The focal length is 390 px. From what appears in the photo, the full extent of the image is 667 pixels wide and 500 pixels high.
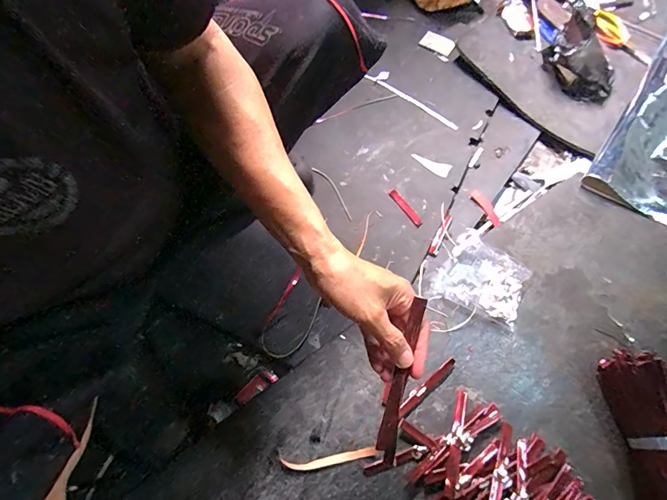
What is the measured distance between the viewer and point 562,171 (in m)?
0.806

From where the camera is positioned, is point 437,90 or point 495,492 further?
point 437,90

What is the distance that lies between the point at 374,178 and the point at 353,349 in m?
0.316

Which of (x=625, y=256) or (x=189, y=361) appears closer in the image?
(x=189, y=361)

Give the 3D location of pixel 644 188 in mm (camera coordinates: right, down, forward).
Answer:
(583, -115, 734)

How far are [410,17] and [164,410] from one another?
955 mm

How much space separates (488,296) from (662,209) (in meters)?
0.399

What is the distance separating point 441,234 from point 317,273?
0.399 meters

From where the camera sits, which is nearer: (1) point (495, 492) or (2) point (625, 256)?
(1) point (495, 492)

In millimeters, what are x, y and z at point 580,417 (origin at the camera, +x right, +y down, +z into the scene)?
(353, 240, 561)

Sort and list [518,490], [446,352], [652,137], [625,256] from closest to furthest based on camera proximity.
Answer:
[518,490] < [446,352] < [625,256] < [652,137]

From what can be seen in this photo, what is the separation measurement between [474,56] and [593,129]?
0.305 meters

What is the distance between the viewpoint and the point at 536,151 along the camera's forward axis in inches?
32.55

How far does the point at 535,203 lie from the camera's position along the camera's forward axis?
0.735 m

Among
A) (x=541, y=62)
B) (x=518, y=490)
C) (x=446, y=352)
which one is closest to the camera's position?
(x=518, y=490)

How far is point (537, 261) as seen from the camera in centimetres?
67.9

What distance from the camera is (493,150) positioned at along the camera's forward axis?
31.10 inches

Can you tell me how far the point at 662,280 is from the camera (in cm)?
66.4

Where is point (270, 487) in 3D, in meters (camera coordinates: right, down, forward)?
(-0.084, 0.318, 0.522)

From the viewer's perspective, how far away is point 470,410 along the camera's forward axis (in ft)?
1.859

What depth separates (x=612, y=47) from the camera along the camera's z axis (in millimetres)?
975

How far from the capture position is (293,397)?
0.566 meters

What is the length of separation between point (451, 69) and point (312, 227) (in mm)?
689
